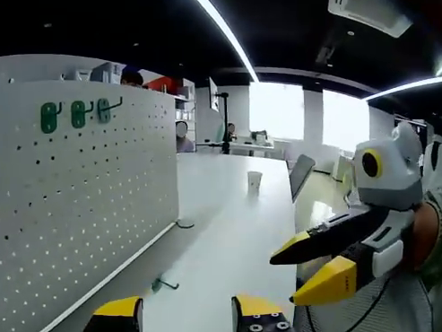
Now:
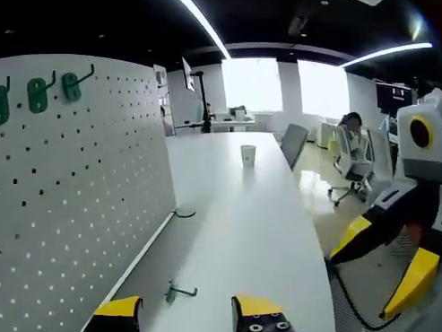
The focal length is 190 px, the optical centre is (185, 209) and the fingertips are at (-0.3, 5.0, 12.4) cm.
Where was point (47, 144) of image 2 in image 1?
[82, 153]
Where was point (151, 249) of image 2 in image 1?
[146, 252]
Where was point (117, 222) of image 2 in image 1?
[116, 226]
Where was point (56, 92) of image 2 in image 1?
[92, 114]
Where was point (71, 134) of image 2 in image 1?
[100, 147]
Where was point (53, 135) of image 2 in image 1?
[87, 146]
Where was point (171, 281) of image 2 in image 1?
[160, 274]
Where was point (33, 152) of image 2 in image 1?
[71, 157]
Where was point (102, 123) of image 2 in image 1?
[124, 141]
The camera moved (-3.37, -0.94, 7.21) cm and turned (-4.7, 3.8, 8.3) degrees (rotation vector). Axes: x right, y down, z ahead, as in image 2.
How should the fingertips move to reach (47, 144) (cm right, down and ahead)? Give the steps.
Same point in image 1: (82, 153)
Lens distortion: too large to triangulate
Depth ≈ 16.4 cm
Right of the camera ≈ -15.4 cm
Down from the camera ≈ -7.3 cm
Offset = (right, down, depth) - fingertips = (-15.4, -7.3, 16.4) - (-0.3, 5.0, 12.4) = (-15.1, -12.3, 4.0) cm
If I closed now, would that point be between the fingertips? no
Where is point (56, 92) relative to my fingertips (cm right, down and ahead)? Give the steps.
Same point in image 1: (92, 114)
Lens distortion: too large to triangulate
Depth ≈ 15.4 cm
Right of the camera ≈ -15.3 cm
Down from the camera ≈ -13.8 cm
Offset = (right, down, depth) - fingertips = (-15.3, -13.8, 15.4) - (-0.3, 5.0, 12.4) = (-15.0, -18.8, 3.0) cm
If I closed now, would that point be between the fingertips? no
